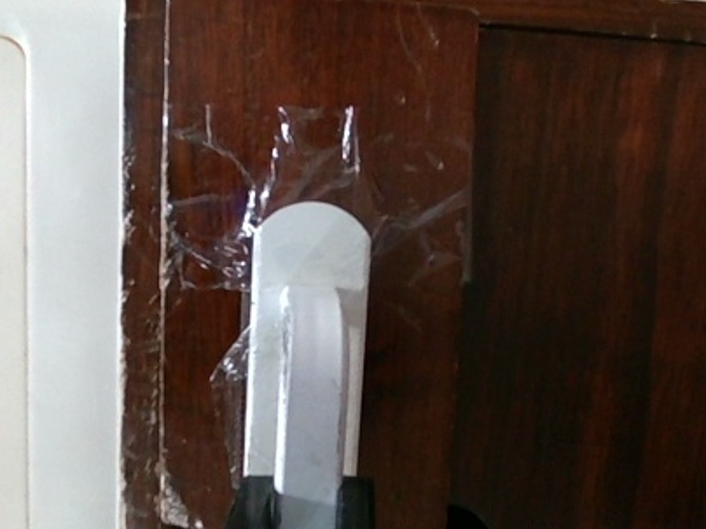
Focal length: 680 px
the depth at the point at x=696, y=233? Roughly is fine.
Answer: Relative to the camera, the point at x=696, y=233 sits at a depth of 8 inches.
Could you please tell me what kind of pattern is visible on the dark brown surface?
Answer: A streaky wood grain
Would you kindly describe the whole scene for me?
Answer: A pale, silvery-white handle with a rounded top plate is mounted on a dark reddish-brown wooden surface. Clear, wrinkled plastic film or tape clings to the wood around it. A white surface runs along the left side, and dark gripper parts show at the bottom edge.
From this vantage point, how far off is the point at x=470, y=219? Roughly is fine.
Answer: From where the picture was taken, the point at x=470, y=219 is about 8 inches away.
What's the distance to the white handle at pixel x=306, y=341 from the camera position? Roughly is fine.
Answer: The white handle at pixel x=306, y=341 is at a depth of 6 inches.
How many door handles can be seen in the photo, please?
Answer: Just one
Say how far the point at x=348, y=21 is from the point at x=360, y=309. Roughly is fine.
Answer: As the crow flies, the point at x=348, y=21 to the point at x=360, y=309 is 3 inches.
